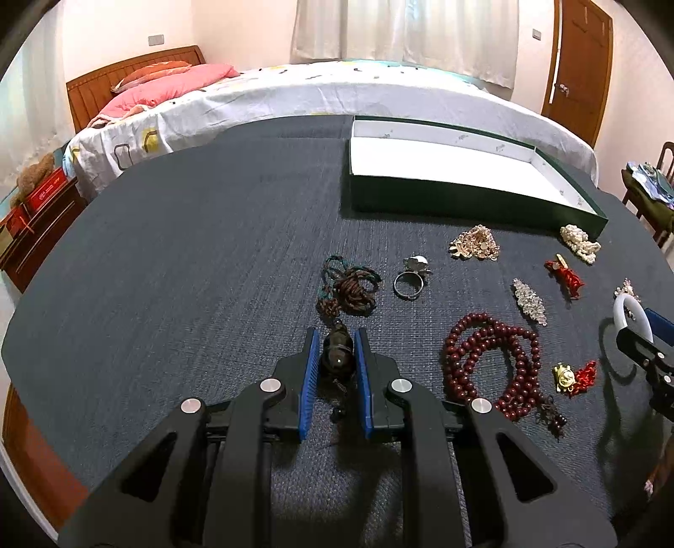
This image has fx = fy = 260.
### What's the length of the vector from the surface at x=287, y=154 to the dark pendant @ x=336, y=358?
About 0.287 metres

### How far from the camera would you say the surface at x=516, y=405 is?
About 0.101 metres

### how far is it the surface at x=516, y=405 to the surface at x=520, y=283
About 0.090 metres

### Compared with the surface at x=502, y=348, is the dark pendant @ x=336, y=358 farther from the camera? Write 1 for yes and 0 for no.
0

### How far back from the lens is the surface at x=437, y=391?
About 0.117 metres

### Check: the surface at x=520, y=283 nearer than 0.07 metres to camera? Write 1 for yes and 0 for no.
0

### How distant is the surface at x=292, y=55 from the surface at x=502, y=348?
About 2.106 metres

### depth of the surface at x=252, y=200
About 0.235 metres

